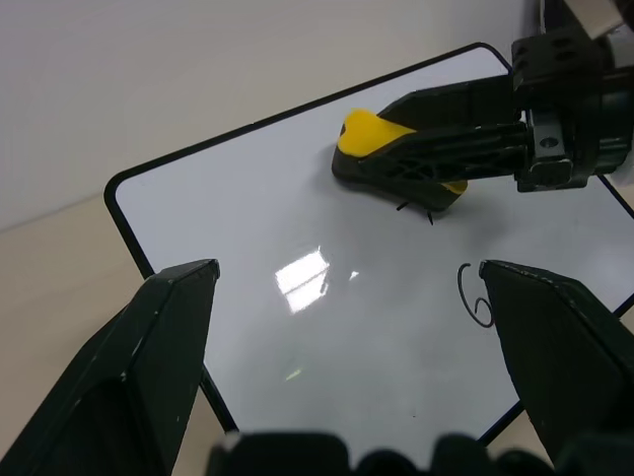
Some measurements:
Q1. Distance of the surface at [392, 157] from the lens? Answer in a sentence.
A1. The z-distance from the camera to the surface at [392, 157] is 177 mm.

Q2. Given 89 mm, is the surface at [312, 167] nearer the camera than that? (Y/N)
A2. N

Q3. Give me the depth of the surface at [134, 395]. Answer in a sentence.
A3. The distance from the camera to the surface at [134, 395] is 61 mm.

